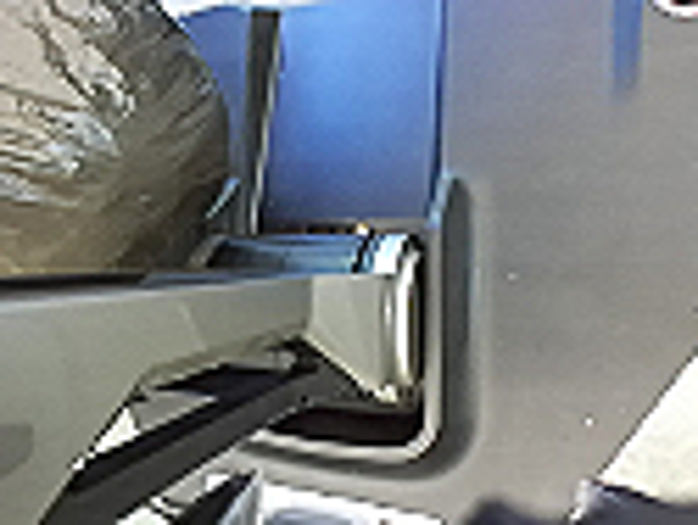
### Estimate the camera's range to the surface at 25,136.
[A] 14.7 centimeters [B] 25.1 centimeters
B

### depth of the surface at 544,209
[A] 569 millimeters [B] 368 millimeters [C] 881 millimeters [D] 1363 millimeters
B

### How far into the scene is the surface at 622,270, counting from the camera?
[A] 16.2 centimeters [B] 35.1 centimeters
B

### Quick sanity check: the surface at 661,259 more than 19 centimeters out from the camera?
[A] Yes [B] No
A

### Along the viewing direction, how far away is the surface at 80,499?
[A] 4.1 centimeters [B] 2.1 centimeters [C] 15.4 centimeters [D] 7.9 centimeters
C

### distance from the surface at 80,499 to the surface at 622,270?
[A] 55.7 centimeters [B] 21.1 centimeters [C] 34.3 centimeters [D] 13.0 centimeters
C

